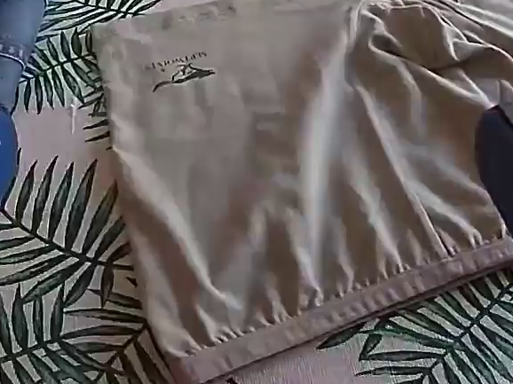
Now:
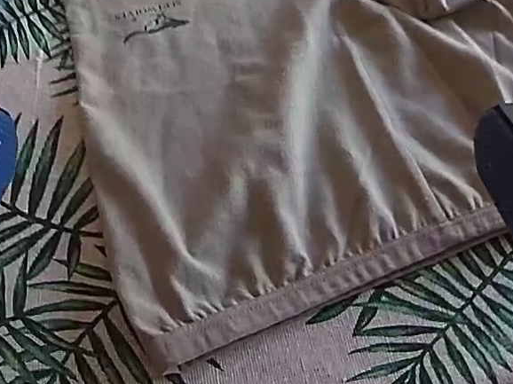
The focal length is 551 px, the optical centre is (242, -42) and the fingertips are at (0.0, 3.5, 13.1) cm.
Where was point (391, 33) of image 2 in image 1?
[403, 83]
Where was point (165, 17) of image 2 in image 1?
[192, 67]
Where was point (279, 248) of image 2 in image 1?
[294, 281]
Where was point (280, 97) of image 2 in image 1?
[298, 144]
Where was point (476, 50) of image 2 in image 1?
[482, 97]
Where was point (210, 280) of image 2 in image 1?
[231, 309]
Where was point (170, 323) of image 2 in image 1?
[194, 346]
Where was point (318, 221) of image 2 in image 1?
[330, 257]
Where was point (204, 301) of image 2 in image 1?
[225, 328]
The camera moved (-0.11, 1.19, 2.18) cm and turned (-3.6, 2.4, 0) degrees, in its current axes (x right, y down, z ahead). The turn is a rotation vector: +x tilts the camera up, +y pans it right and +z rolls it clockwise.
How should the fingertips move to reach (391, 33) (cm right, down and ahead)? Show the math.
Match in image 1: (403, 83)
Lens distortion: too large to triangulate
Depth by eye ≈ 28.6 cm
Right of the camera ≈ 8.0 cm
Down from the camera ≈ 4.0 cm
From the fingertips = (right, down, depth) - fingertips = (8.0, 4.0, 28.6) - (0.0, 3.5, 13.1) = (8.0, 0.5, 15.5) cm
Is that point where the fingertips would close? no
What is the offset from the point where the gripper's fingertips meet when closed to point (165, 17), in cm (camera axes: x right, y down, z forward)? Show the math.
Match in image 1: (192, 67)
Lens distortion: too large to triangulate
Depth by eye ≈ 30.5 cm
Right of the camera = (x - centre x) · depth / focal length = (165 - 242) · 30.5 / 551 = -4.3 cm
Down from the camera = (y - centre y) · depth / focal length = (17 - (-42)) · 30.5 / 551 = 3.3 cm
From the fingertips = (right, down, depth) - fingertips = (-4.3, 3.3, 30.5) - (0.0, 3.5, 13.1) = (-4.3, -0.2, 17.4) cm
Is that point where the fingertips would close? no
